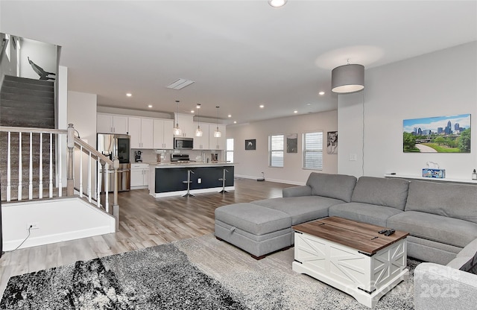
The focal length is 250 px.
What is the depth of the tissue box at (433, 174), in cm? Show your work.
Edges: (421, 173), (445, 173)
Real span ≈ 33.9 cm
Span in the image = 445 - 421 = 24 px
Distance from the camera = focal length * real span / span in the image = 250 * 33.9 / 24 = 353.1 cm
